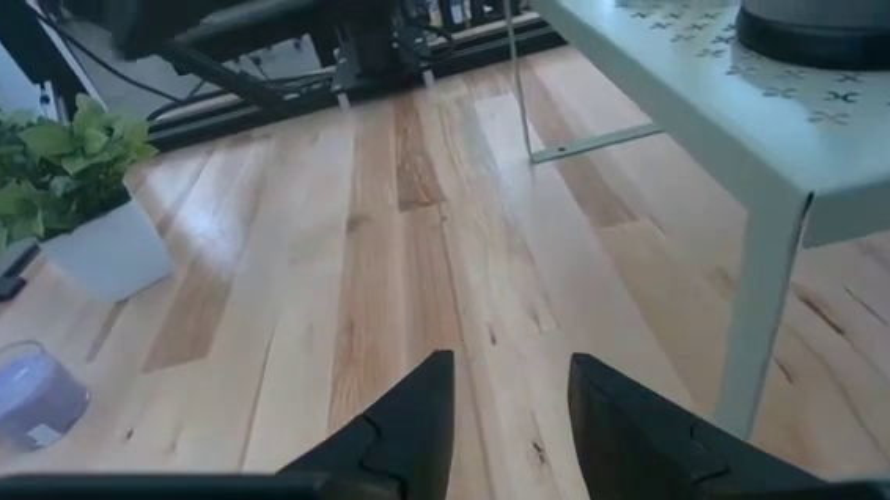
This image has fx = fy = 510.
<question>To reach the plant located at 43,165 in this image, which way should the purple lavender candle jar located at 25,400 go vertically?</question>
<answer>up</answer>
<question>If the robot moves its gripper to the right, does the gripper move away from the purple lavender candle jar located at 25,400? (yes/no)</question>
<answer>yes</answer>
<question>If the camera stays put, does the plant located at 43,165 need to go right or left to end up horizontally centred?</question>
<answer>right</answer>
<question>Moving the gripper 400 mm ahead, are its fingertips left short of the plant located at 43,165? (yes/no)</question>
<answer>no</answer>
